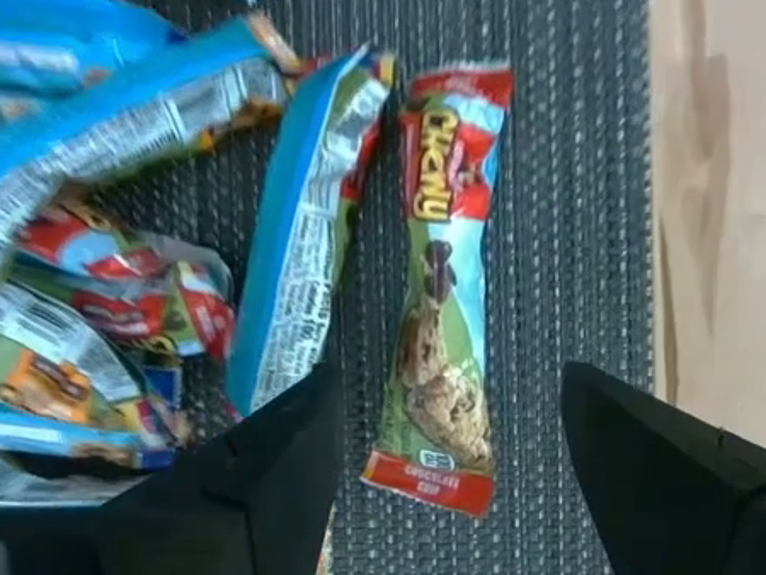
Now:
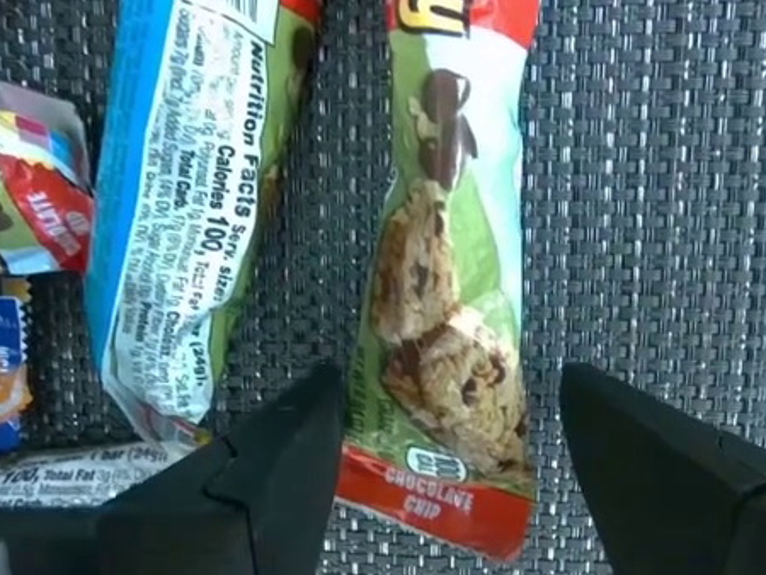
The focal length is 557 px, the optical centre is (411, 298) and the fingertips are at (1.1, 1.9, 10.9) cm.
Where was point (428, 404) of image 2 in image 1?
[431, 422]
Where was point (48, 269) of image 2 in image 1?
[199, 351]
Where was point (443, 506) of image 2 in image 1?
[441, 486]
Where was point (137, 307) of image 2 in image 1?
[265, 373]
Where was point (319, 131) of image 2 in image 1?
[361, 261]
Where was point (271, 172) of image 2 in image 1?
[335, 289]
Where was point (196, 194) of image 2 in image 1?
[297, 307]
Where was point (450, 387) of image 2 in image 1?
[443, 411]
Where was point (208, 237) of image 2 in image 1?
[304, 331]
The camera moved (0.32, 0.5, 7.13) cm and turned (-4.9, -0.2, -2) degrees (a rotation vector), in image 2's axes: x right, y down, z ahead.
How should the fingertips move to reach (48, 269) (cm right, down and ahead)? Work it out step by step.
In image 1: (199, 351)
Lens distortion: small
Without the rotation = (199, 351) rotated by (4.9, 0.2, 2) degrees = (201, 296)
Disparity in x = 201 − 48 = 153 px
Pixels from centre = 201 − 411 = -210 px
Depth = (focal length × move right − pixels from centre × move ahead) / disparity = (557 × 0.32 − (-210) × 7.13) / 153 = (178.24 − (-1497.3)) / 153 = 1675.54 / 153 = 11.0 cm
Right of the camera = (x − centre x) × depth / focal length = (48 − 411) × 11.0 / 557 = -7.2 cm
Down from the camera = (y − centre y) × depth / focal length = (269 − 298) × 11.0 / 557 = -0.6 cm
From the fingertips = (right, down, depth) − fingertips = (-7.2, -0.6, 11.0) − (1.1, 1.9, 10.9) = (-8.3, -2.5, 0.1) cm
If I closed now, would that point be between the fingertips? no
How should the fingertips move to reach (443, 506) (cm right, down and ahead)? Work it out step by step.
In image 1: (441, 486)
Lens distortion: small
Without the rotation = (441, 486) rotated by (4.9, 0.2, 2) degrees = (437, 435)
Disparity in y = 435 − 506 = -71 px
Pixels from centre = 435 − 298 = 137 px
Depth = (focal length × move down − pixels from centre × move ahead) / disparity = (557 × 0.5 − 137 × 7.13) / (-71) = (278.5 − 976.81) / (-71) = -698.31 / (-71) = 9.8 cm
Right of the camera = (x − centre x) × depth / focal length = (443 − 411) × 9.8 / 557 = 0.6 cm
Down from the camera = (y − centre y) × depth / focal length = (506 − 298) × 9.8 / 557 = 3.7 cm
From the fingertips = (right, down, depth) − fingertips = (0.6, 3.7, 9.8) − (1.1, 1.9, 10.9) = (-0.5, 1.8, -1.1) cm
If I closed now, would that point be between the fingertips? maybe
